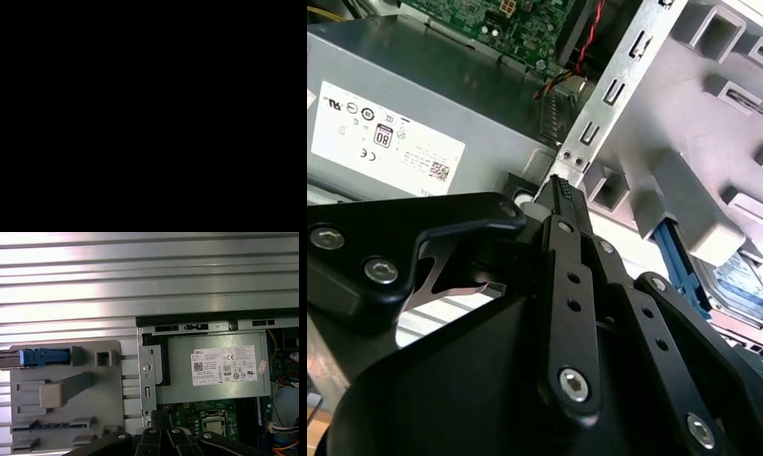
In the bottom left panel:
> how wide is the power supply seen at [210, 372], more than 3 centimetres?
yes
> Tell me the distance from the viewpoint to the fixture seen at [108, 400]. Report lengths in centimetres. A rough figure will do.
36 centimetres
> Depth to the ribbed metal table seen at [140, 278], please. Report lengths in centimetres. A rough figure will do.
38 centimetres
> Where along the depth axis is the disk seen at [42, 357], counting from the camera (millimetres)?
244 millimetres
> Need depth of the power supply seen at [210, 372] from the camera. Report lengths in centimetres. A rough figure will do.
22 centimetres
